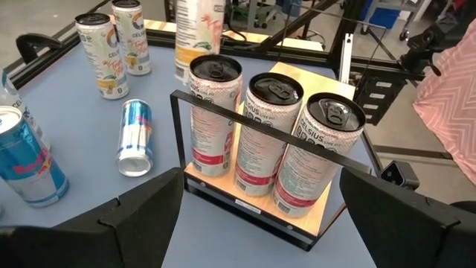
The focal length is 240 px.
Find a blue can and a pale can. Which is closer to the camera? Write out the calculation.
Blue can: pixel (134, 155), depth ≈ 34.3 cm
Pale can: pixel (94, 27), depth ≈ 38.9 cm
Comparison: 34.3 < 38.9
Answer: blue can
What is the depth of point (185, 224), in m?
0.33
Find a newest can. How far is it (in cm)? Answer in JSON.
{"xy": [216, 70], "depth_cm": 24.5}
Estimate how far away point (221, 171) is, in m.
0.33
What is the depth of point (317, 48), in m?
0.80
